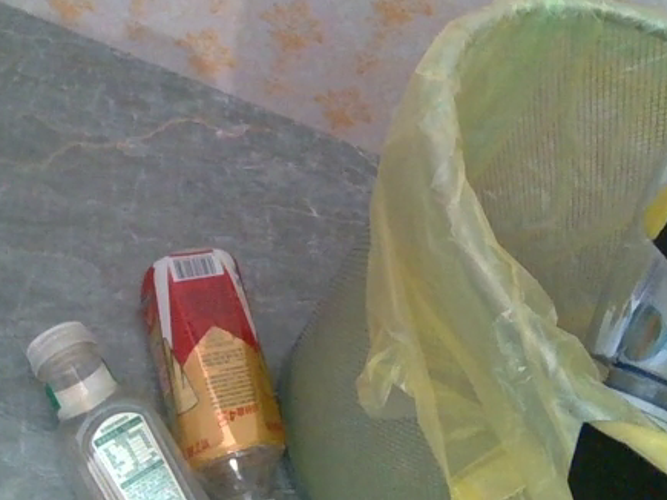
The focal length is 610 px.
The white-label bottle at <128, 468> is the target; the vertical direction the red-and-tan bottle at <204, 370> needs to travel in the image is down.
From the camera's view, the red-and-tan bottle at <204, 370> is located, with respect to the hand, on the left.
To line the white-label bottle at <128, 468> up with the gripper, the robot's other arm would have to move it in this image to the right.
